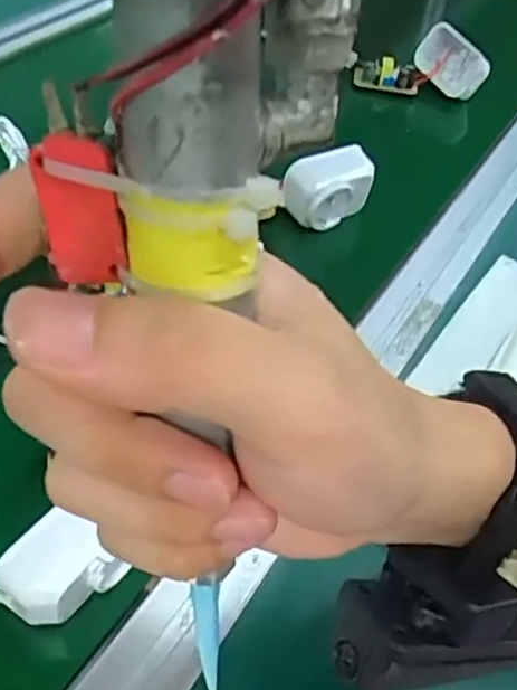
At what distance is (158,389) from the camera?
125mm

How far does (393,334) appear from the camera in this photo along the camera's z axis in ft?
1.482

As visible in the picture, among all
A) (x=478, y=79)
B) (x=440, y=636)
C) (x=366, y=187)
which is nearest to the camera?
(x=440, y=636)

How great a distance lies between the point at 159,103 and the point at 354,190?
410 mm

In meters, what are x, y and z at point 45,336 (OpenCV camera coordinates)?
(-0.037, -0.001, 0.122)

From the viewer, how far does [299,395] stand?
5.18 inches

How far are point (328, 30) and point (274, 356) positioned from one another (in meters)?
0.060

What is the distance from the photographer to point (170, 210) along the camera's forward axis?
124mm

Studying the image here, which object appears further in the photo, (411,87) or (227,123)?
(411,87)

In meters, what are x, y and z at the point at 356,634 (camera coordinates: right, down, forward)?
(0.030, 0.089, 0.211)

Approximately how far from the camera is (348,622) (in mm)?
214

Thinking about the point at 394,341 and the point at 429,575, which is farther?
the point at 394,341

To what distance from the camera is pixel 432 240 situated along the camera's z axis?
1.720 feet

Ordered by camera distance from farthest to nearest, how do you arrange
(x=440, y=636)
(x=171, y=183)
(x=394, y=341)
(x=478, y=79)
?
(x=478, y=79) → (x=394, y=341) → (x=440, y=636) → (x=171, y=183)

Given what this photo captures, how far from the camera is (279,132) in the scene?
0.134 metres

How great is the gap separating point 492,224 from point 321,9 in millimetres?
456

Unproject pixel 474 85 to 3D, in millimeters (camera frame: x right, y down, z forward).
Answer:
(201, -241, 649)

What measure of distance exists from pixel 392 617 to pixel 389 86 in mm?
576

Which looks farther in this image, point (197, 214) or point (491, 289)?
point (491, 289)

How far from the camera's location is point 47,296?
12.5 centimetres

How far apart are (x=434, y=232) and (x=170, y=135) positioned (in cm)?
44.3

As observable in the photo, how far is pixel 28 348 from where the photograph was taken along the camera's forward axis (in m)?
0.121

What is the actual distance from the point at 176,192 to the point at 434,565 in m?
0.145
